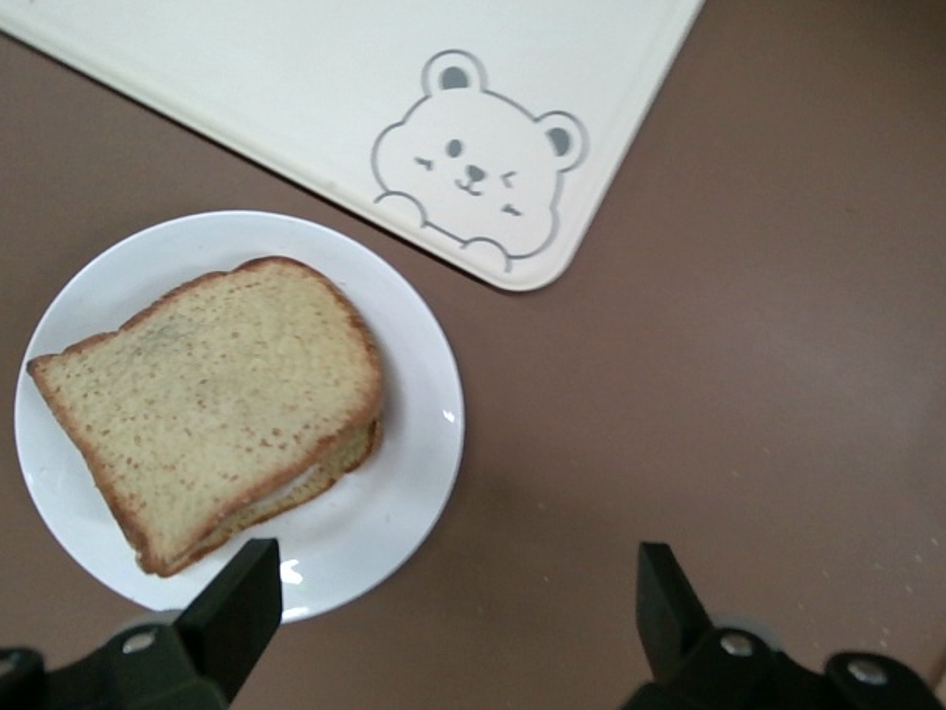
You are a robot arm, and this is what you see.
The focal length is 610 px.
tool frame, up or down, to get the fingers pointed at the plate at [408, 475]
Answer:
Down
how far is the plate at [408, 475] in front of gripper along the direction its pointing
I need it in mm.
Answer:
Around 189 mm
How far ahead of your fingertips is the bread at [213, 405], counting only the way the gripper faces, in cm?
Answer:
Around 13.6 cm
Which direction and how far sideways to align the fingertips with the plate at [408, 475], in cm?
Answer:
4.4 cm to the left
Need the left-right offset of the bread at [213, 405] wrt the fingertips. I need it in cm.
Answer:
13.1 cm to the left
